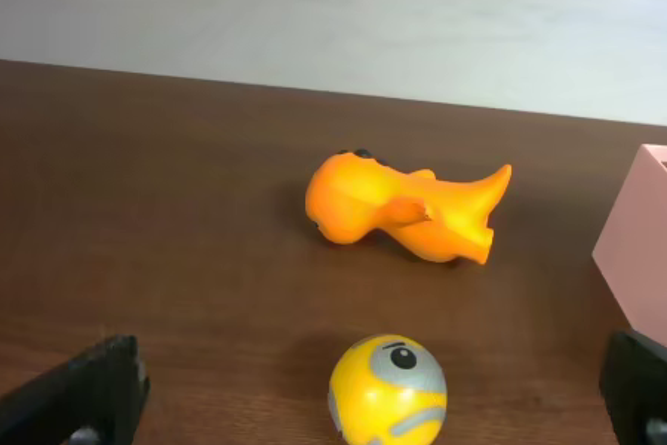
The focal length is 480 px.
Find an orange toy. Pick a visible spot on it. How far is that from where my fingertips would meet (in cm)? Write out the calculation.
Where the fingertips would meet: at (374, 357), depth ~ 9.5 cm
Orange toy: at (430, 212), depth ~ 32.1 cm
Ahead = object depth - fingertip depth = 32.1 - 9.5 = 22.6 cm
Right of the fingertips ~ 3.5 cm
Down from the fingertips ~ -1.6 cm
Total distance = sqrt(ahead**2 + right**2 + down**2) = sqrt(22.6**2 + 3.5**2 + (-1.6)**2) = 22.9 cm
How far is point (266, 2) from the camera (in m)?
0.565
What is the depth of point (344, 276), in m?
0.341
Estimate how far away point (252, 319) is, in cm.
30.2
